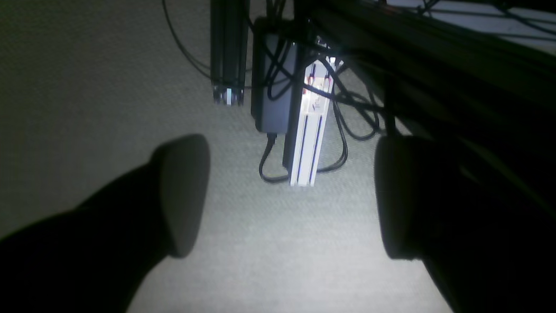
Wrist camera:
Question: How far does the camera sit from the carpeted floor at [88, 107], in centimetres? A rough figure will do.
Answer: 69 cm

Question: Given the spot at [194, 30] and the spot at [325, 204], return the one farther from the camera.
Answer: The spot at [325, 204]

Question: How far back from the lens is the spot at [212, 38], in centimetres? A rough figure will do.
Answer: 60 cm

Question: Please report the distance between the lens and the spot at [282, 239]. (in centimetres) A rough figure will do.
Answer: 91 cm

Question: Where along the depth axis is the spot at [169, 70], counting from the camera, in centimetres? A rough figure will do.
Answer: 65 cm

